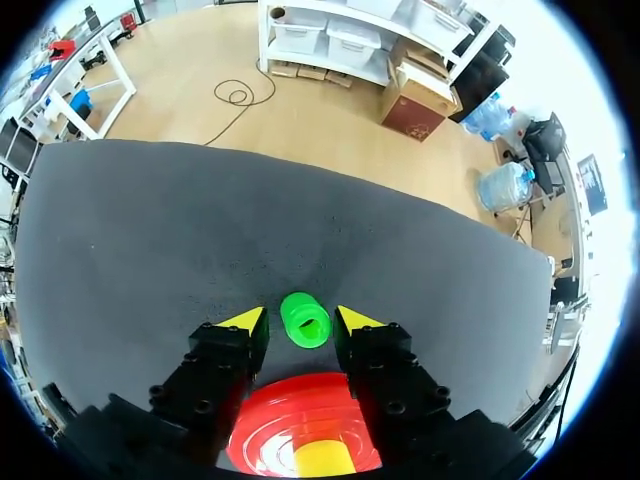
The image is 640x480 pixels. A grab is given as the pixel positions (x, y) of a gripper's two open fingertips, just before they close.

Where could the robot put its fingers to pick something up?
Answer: [[267, 315], [336, 312]]

